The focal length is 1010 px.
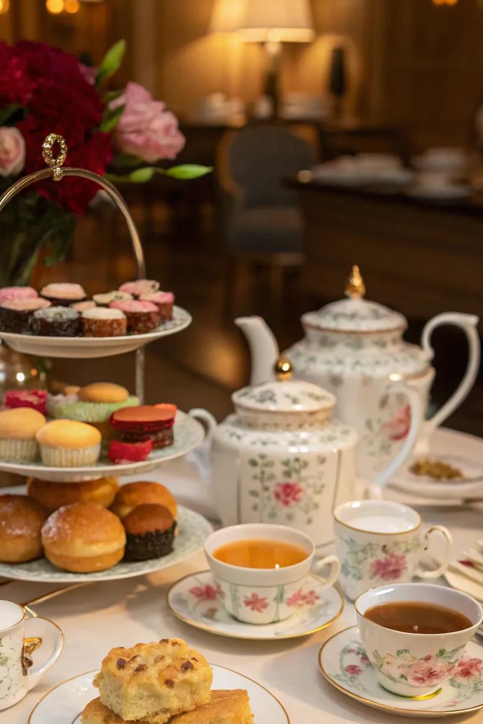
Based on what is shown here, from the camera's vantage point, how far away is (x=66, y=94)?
121 cm

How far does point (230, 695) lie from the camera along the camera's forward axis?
2.49 ft

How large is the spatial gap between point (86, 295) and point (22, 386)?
20 centimetres

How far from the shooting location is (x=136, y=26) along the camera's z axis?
812 centimetres

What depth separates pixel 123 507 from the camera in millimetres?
1105

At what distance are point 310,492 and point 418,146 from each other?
7217 millimetres

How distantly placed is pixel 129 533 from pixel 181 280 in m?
5.59

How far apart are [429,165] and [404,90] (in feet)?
10.5

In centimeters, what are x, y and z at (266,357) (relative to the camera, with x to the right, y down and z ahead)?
(3, -1, 135)

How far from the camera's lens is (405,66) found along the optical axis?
807cm

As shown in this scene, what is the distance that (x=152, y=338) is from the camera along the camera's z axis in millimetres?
1072

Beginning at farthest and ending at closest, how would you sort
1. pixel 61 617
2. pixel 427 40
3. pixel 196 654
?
pixel 427 40 > pixel 61 617 > pixel 196 654

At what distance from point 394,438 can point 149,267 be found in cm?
570

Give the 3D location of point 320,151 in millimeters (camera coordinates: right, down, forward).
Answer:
(635, -1690, 8139)

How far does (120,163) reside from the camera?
4.34 ft

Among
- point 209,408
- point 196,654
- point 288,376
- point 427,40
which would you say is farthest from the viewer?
point 427,40

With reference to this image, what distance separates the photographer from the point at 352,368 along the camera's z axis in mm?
1327

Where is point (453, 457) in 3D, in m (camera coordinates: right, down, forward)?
(0.31, 0.14, 1.47)

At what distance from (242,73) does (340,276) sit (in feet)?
13.6

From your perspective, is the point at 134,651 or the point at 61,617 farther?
the point at 61,617

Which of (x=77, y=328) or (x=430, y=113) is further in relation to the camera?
(x=430, y=113)

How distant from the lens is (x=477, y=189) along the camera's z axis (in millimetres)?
4441
